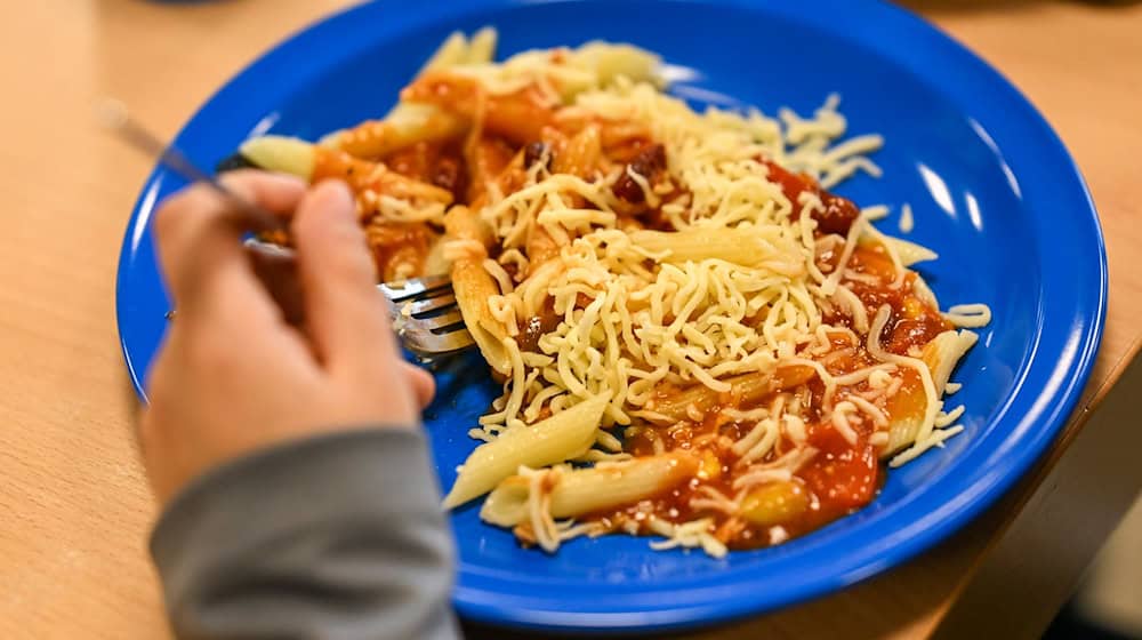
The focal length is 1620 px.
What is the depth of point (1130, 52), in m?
0.485
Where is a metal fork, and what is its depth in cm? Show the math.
Pixel: (403, 298)
Endpoints: (95, 113), (468, 346)
Apparent size = √((468 − 95)² + (346 − 113)²) = 440 px
Physical size ≈ 10.7 cm
Distance = focal length × physical size ÷ apparent size = 1620 × 10.7 ÷ 440 = 39.4 cm
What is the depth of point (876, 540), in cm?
32.9
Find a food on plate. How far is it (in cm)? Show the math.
Pixel: (652, 293)
Endpoints: (258, 138), (909, 458)
Apparent size = √((909 − 258)² + (458 − 138)²) = 725 px
Physical size ≈ 17.7 cm
Distance = focal length × physical size ÷ apparent size = 1620 × 17.7 ÷ 725 = 39.6 cm
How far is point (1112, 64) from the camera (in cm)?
48.1
